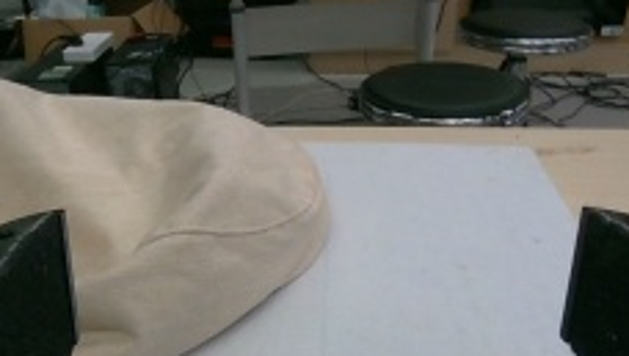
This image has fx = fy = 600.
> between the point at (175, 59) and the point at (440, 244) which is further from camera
the point at (175, 59)
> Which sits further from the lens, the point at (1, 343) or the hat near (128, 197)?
the hat near (128, 197)
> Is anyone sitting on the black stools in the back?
No, the stools are empty.
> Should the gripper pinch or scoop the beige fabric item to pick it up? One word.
Pinch
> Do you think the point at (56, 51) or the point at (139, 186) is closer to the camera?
the point at (139, 186)
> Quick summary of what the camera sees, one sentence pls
A beige fabric item that looks like a hat lies on a white sheet on a wooden table between two dark gripper fingers, with black round stools and cables in the background.
